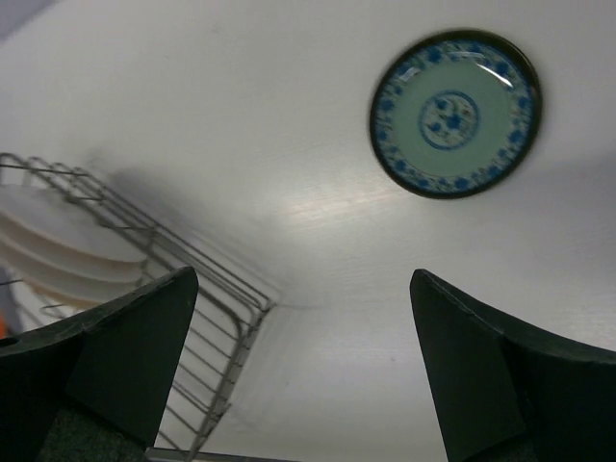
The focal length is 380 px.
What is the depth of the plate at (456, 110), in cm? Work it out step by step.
Physical span: about 14.9 cm
Edges: (399, 57), (512, 170)
Apparent span = sqrt((512 - 399)^2 + (170 - 57)^2) = 160 px
Depth = focal length * physical span / apparent span = 380 * 14.9 / 160 = 35.4 cm
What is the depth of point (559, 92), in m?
0.316
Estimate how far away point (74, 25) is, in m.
0.537
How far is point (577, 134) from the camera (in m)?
0.315
